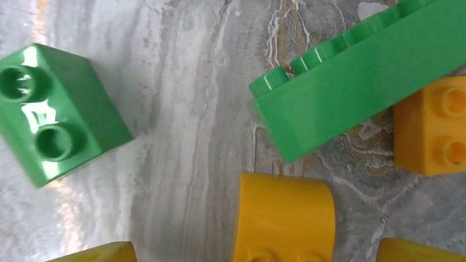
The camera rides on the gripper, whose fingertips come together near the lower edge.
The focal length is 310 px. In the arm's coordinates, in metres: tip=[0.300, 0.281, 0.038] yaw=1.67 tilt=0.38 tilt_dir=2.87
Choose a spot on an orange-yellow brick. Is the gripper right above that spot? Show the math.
Orange-yellow brick: at (286, 222)
Where the gripper would land: (256, 252)
Gap right in the picture ≈ 0.010 m
Gap up in the picture ≈ 0.008 m
Picture right, in the arm's axes = (cos(yaw), sin(yaw)) = (cos(1.67), sin(1.67)) = (-0.099, 0.995)
Picture up, in the arm's axes = (-sin(yaw), cos(yaw)) = (-0.995, -0.099)
Move = gap right * picture right + gap up * picture up = 0.010 * (-0.099, 0.995) + 0.008 * (-0.995, -0.099) = (-0.009, 0.009) m
New position = tip + move = (0.300, 0.281) + (-0.009, 0.009) = (0.291, 0.290) m
Length of the move = sqrt((-0.009)^2 + 0.009^2) = 0.013 m
Lined up (within 0.02 m)? 0.013 < 0.02, so yes
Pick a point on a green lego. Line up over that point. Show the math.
Green lego: at (58, 118)
Where the gripper would land: (256, 252)
Gap right in the picture ≈ -0.050 m
Gap up in the picture ≈ 0.042 m
Picture right, in the arm's axes = (cos(yaw), sin(yaw)) = (cos(1.67), sin(1.67)) = (-0.099, 0.995)
Picture up, in the arm's axes = (-sin(yaw), cos(yaw)) = (-0.995, -0.099)
Move = gap right * picture right + gap up * picture up = -0.050 * (-0.099, 0.995) + 0.042 * (-0.995, -0.099) = (-0.037, -0.054) m
New position = tip + move = (0.300, 0.281) + (-0.037, -0.054) = (0.263, 0.227) m
Length of the move = sqrt((-0.037)^2 + (-0.054)^2) = 0.065 m
Lined up already (within 0.02 m)? 0.065 >= 0.02, so no
